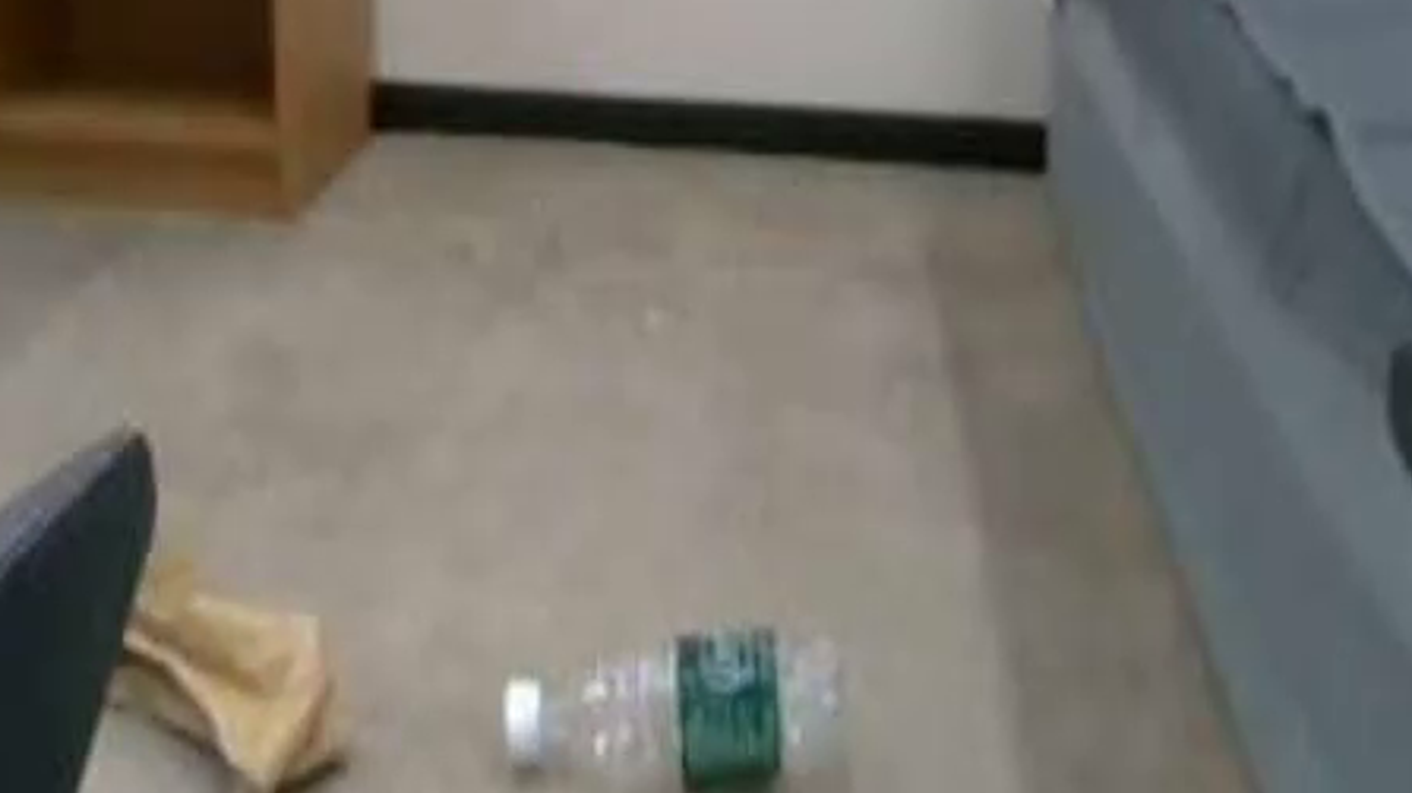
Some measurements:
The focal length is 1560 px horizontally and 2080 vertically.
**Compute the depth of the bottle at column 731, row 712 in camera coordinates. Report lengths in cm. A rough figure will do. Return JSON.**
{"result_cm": 81}

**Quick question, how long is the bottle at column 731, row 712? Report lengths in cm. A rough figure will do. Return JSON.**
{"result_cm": 18}

